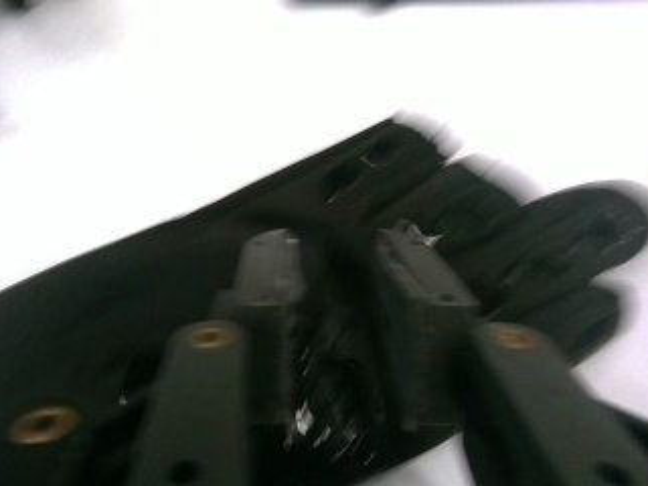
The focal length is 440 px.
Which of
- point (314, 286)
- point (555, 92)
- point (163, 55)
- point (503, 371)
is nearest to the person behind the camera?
point (503, 371)

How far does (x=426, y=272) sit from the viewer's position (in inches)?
3.48

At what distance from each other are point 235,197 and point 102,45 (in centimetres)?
12.4

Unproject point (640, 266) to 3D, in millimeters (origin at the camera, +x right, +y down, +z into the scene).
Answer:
(97, 7, 140)

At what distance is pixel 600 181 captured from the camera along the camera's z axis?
0.527 ft

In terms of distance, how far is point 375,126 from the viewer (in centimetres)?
17.4

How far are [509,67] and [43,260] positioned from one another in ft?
0.662

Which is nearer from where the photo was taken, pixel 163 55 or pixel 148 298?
pixel 148 298

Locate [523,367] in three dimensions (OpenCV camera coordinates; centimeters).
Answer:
(2.8, 1.8, 6.4)

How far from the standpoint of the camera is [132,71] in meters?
0.202

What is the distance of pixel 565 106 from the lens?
17.8cm

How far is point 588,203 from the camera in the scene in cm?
13.6

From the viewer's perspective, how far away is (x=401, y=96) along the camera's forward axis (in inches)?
7.29

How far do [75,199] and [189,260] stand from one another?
0.069 metres

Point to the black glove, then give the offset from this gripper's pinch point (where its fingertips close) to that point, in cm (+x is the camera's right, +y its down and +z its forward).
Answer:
(69,335), offset (-6.9, 1.8, -0.1)

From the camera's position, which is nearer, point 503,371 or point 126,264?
point 503,371

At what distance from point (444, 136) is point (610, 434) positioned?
0.450 ft

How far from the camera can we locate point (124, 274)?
131 millimetres
